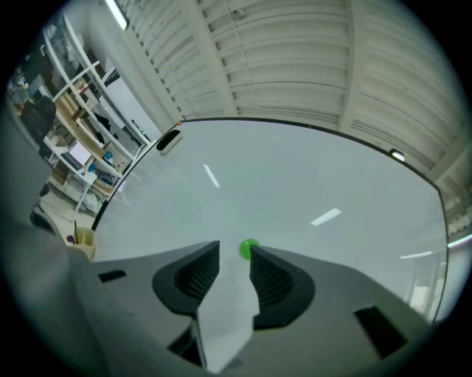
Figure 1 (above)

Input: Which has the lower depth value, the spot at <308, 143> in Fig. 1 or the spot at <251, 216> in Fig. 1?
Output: the spot at <251, 216> in Fig. 1
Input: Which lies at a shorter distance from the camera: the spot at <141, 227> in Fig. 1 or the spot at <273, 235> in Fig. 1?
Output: the spot at <273, 235> in Fig. 1
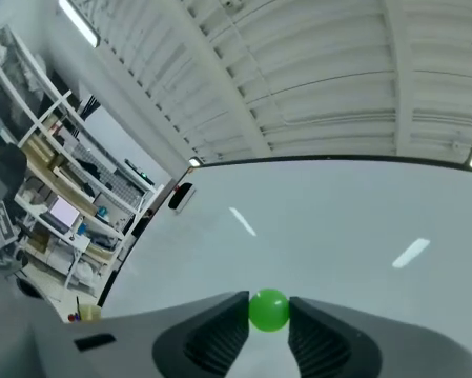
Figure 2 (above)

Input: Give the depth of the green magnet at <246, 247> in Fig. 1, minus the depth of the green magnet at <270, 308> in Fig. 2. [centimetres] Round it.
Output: 7 cm
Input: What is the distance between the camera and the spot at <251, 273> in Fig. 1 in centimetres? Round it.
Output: 9 cm
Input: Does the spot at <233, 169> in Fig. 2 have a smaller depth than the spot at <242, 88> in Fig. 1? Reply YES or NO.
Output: YES
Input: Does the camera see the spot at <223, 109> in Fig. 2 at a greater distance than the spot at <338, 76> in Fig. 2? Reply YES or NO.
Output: YES
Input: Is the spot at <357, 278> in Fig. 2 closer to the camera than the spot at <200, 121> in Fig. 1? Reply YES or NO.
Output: YES
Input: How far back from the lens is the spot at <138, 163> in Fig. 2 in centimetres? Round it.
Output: 419 cm
